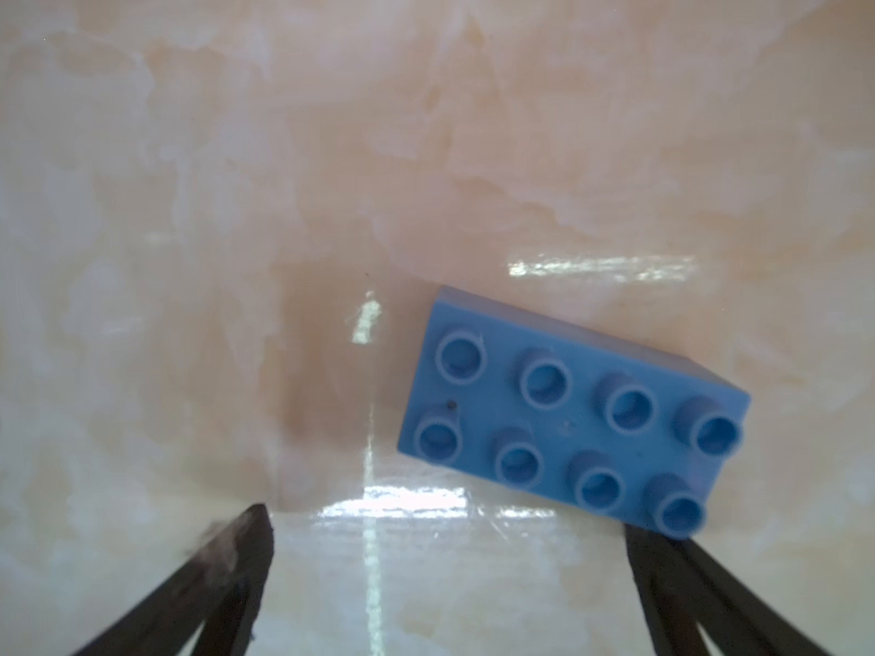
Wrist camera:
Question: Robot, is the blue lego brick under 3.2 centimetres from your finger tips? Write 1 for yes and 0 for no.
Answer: 0

